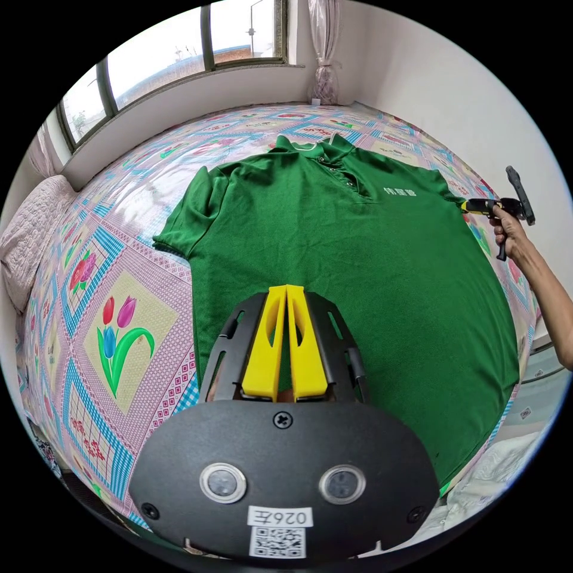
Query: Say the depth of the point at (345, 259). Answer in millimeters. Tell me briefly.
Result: From where the picture was taken, the point at (345, 259) is about 258 mm away.
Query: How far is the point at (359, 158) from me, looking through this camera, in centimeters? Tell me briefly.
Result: From where the picture was taken, the point at (359, 158) is about 40.4 cm away.
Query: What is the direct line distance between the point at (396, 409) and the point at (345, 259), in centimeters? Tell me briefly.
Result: The distance of the point at (396, 409) from the point at (345, 259) is about 24.1 cm.
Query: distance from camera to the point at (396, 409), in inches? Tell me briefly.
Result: The camera is separated from the point at (396, 409) by 6.8 in.
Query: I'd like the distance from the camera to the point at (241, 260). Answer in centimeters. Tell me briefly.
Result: Seen from the camera, the point at (241, 260) lies at a depth of 25.4 cm.
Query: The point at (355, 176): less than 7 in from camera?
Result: nope
